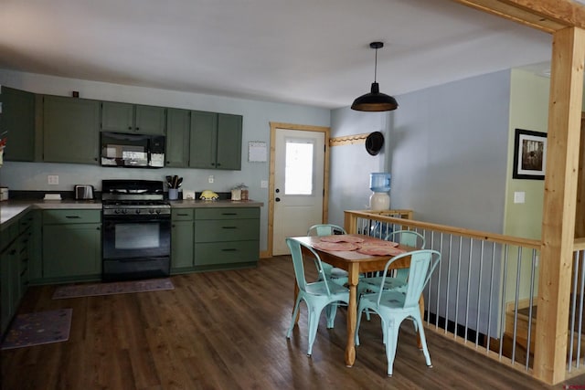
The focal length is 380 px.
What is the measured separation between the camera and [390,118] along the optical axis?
5.13 m

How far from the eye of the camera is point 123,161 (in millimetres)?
4766

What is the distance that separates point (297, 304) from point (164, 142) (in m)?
3.00

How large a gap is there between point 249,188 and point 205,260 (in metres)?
1.39

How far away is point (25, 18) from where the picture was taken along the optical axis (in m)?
2.87

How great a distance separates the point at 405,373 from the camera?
8.43ft

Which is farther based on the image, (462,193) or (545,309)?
(462,193)

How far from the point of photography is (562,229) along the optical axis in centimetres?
245

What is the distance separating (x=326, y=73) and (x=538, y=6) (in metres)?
2.22

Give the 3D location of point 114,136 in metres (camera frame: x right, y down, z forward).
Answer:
(-2.20, -0.72, 4.71)

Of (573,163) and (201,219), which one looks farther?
(201,219)

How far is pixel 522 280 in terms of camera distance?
404 centimetres

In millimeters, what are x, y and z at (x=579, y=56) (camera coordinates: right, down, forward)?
(1843, -894, 2449)

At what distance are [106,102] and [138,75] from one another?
1.93 feet

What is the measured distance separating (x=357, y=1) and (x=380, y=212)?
254 cm

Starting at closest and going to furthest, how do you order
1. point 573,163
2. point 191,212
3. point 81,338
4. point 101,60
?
point 573,163 → point 81,338 → point 101,60 → point 191,212

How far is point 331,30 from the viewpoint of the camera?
9.58ft

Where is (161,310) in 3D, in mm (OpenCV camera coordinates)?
(-1235, 1085, 3586)

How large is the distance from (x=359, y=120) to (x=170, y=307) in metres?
3.67

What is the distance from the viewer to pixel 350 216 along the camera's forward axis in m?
4.20

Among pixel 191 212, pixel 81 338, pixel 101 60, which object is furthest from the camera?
pixel 191 212

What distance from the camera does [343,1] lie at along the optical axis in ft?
7.98

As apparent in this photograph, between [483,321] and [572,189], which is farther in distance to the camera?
[483,321]
